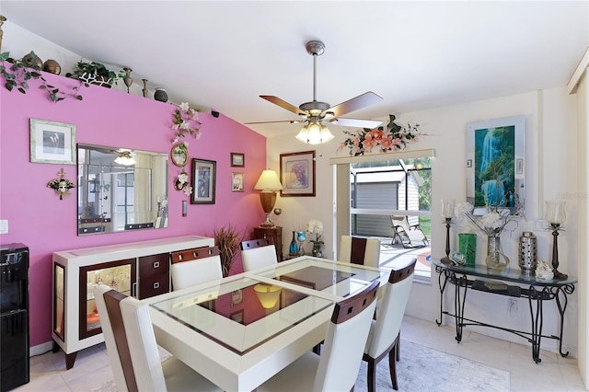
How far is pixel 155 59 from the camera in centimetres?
289

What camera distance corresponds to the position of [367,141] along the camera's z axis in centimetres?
368

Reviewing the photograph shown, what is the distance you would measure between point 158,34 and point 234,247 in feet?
8.48

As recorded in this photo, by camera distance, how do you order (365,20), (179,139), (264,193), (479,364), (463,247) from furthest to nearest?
(264,193) > (179,139) > (463,247) > (479,364) > (365,20)

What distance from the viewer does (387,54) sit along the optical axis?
7.92 ft

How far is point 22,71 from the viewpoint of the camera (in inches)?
96.7

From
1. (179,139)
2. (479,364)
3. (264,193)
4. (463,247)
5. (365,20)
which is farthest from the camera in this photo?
(264,193)

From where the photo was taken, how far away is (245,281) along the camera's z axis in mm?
2238

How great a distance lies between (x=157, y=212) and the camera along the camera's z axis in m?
3.42

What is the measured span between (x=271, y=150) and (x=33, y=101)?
113 inches

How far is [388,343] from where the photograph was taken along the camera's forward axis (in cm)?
194

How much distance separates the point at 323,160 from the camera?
4.16 metres

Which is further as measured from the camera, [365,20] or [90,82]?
[90,82]

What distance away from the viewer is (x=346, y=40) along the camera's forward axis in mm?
2281

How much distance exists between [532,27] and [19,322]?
4.15m

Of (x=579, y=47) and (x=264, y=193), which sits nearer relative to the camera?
(x=579, y=47)

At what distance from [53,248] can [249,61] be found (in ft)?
8.06

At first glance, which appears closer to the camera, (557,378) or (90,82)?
(557,378)

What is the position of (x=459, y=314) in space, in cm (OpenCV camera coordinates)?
(172, 123, 308)

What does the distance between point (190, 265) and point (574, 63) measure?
3323 mm

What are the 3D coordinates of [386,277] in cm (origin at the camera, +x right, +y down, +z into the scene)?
(74, 65, 238)

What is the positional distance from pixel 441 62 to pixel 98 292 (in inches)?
111

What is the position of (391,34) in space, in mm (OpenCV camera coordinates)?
(711, -1183, 2172)
